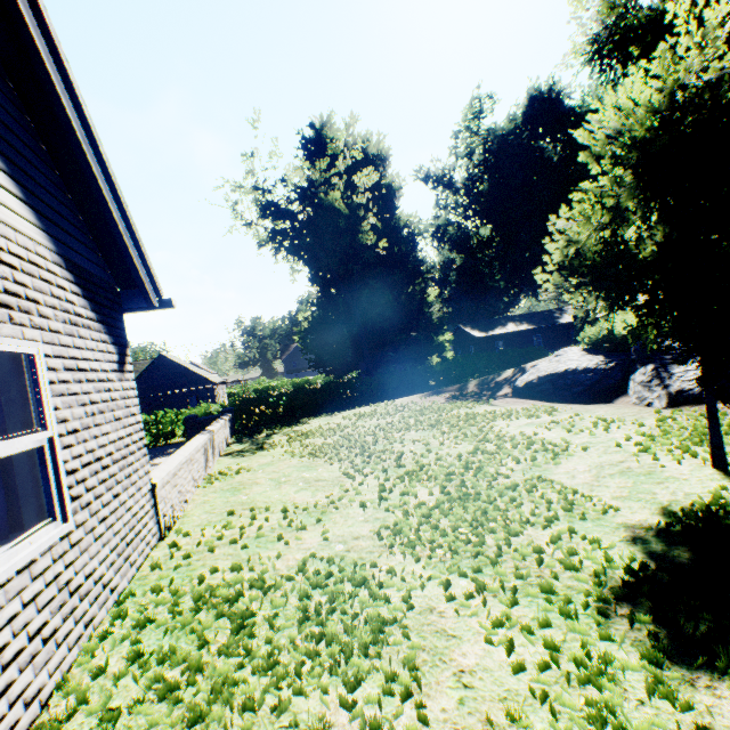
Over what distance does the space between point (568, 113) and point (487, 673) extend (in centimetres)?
3819

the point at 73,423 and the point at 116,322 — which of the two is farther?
the point at 116,322

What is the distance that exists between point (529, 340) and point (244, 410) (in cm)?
3704

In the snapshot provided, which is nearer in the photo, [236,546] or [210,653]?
[210,653]

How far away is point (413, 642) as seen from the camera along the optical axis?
2547 millimetres

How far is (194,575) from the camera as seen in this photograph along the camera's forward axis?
382 centimetres

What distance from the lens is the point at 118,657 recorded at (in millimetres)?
2807

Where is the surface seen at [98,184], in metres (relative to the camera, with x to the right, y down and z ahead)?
(-2.87, -1.95, 3.94)

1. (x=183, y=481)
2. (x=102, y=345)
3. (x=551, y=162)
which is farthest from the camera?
(x=551, y=162)

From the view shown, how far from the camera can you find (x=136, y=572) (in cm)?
416

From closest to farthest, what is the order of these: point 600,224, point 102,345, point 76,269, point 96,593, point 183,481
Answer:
point 96,593, point 76,269, point 102,345, point 600,224, point 183,481

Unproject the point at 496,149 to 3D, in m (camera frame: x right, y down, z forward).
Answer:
(12.00, -19.59, 33.25)

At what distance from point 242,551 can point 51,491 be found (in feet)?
6.83

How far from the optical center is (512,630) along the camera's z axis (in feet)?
8.53

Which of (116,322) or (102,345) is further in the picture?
(116,322)

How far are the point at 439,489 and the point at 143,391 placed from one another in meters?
45.9

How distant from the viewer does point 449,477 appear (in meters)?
5.66

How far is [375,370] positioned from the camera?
3250cm

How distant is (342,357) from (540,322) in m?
28.9

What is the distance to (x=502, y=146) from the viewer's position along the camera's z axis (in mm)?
34844

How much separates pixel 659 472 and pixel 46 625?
6492 mm

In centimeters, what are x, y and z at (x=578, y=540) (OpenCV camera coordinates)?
(208, 171, 356)

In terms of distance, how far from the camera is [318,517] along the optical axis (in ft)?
16.2
